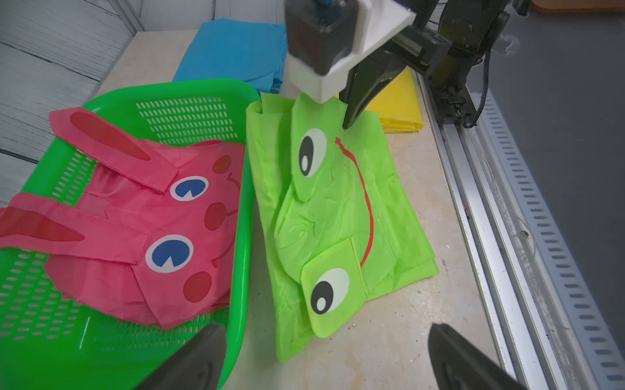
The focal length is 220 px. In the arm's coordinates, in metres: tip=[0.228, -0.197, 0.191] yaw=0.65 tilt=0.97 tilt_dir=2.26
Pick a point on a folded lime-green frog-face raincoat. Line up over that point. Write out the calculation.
Folded lime-green frog-face raincoat: at (338, 216)
Going straight down, the gripper lands at: (328, 332)
Offset right in the picture ≈ 0.014 m
Offset up in the picture ≈ 0.095 m
Picture right, in the arm's axes = (cos(yaw), sin(yaw)) = (cos(0.65), sin(0.65)) = (0.796, 0.605)
Picture up, in the arm's axes = (-sin(yaw), cos(yaw)) = (-0.605, 0.796)
Move = offset right * picture right + offset up * picture up = 0.014 * (0.796, 0.605) + 0.095 * (-0.605, 0.796) = (-0.046, 0.084) m
Goal = tip + move = (0.228, -0.197) + (-0.046, 0.084) = (0.182, -0.113) m
Length of the move = sqrt((-0.046)^2 + 0.084^2) = 0.096 m
Lined up to begin with (within 0.02 m)? 0.096 >= 0.02, so no
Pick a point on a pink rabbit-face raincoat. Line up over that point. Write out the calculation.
Pink rabbit-face raincoat: at (152, 229)
Going straight down, the gripper lands at: (328, 332)
Offset right in the picture ≈ -0.223 m
Offset up in the picture ≈ 0.109 m
Picture right, in the arm's axes = (cos(yaw), sin(yaw)) = (cos(0.65), sin(0.65)) = (0.796, 0.605)
Picture up, in the arm's axes = (-sin(yaw), cos(yaw)) = (-0.605, 0.796)
Move = offset right * picture right + offset up * picture up = -0.223 * (0.796, 0.605) + 0.109 * (-0.605, 0.796) = (-0.243, -0.048) m
Goal = tip + move = (0.228, -0.197) + (-0.243, -0.048) = (-0.015, -0.245) m
Length of the move = sqrt((-0.243)^2 + (-0.048)^2) = 0.248 m
Lined up to begin with (within 0.02 m)? 0.248 >= 0.02, so no
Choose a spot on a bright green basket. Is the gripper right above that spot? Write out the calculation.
Bright green basket: at (189, 84)
Going straight down, the gripper lands at: (328, 332)
Offset right in the picture ≈ -0.190 m
Offset up in the picture ≈ 0.294 m
Picture right, in the arm's axes = (cos(yaw), sin(yaw)) = (cos(0.65), sin(0.65)) = (0.796, 0.605)
Picture up, in the arm's axes = (-sin(yaw), cos(yaw)) = (-0.605, 0.796)
Move = offset right * picture right + offset up * picture up = -0.190 * (0.796, 0.605) + 0.294 * (-0.605, 0.796) = (-0.329, 0.119) m
Goal = tip + move = (0.228, -0.197) + (-0.329, 0.119) = (-0.101, -0.078) m
Length of the move = sqrt((-0.329)^2 + 0.119^2) = 0.350 m
Lined up (within 0.02 m)? 0.350 >= 0.02, so no
